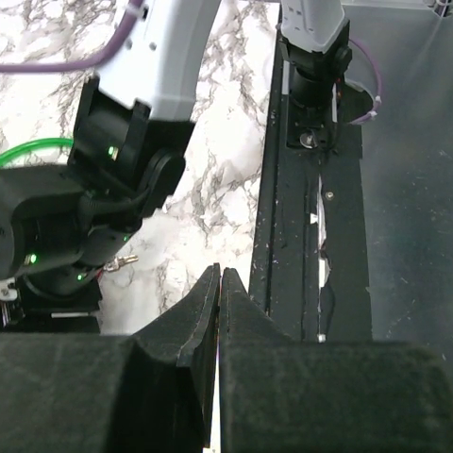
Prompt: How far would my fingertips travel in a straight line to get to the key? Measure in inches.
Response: Looks like 13.9 inches.

